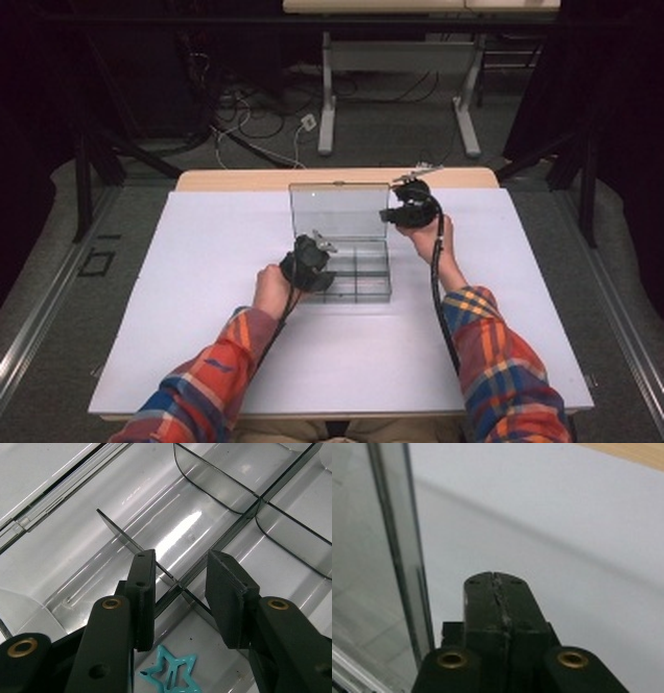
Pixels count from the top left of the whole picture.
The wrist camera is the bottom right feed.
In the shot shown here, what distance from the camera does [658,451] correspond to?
10.29 inches

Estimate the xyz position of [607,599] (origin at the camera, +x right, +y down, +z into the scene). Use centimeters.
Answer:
(5.3, 1.6, 18.2)

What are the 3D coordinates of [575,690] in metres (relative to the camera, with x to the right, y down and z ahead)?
(0.013, 0.021, 0.062)

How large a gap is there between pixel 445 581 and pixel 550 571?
2.21 inches

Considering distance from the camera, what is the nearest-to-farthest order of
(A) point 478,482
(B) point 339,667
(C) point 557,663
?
(C) point 557,663 → (B) point 339,667 → (A) point 478,482

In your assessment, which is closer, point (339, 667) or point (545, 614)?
point (339, 667)

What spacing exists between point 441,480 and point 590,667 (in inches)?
7.29

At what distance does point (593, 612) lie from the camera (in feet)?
0.59

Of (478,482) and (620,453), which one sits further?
(620,453)

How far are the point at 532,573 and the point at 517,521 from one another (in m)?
0.04

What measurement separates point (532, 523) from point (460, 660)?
148 mm

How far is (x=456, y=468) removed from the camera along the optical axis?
9.21 inches

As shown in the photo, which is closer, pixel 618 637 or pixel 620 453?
pixel 618 637

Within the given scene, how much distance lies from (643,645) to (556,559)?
0.195 feet

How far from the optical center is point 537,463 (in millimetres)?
231

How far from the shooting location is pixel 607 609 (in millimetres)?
179

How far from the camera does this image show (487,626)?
77 millimetres

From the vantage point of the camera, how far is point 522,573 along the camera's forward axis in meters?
0.19

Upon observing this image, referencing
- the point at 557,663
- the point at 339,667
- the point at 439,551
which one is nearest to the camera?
the point at 557,663

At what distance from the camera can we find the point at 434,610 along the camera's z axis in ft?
0.60

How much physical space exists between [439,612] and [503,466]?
105 mm

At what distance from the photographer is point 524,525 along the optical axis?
20.8 cm

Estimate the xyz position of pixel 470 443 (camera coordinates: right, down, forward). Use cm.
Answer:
(-2.0, -8.4, 24.5)
